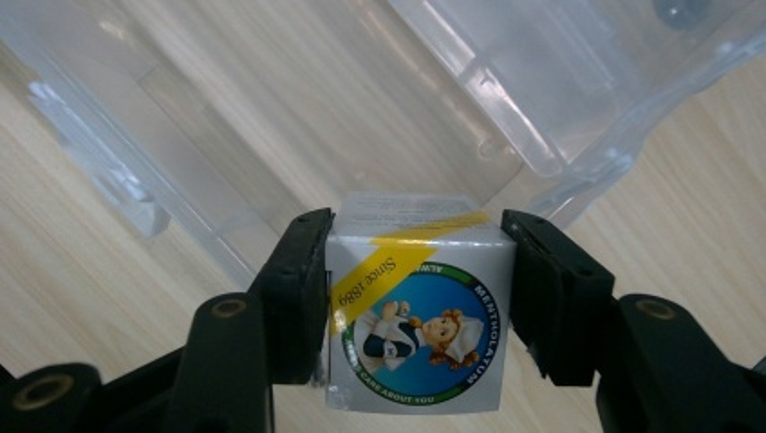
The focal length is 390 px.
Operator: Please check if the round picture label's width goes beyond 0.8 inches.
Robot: Yes.
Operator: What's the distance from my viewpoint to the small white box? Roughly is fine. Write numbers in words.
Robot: Three inches.
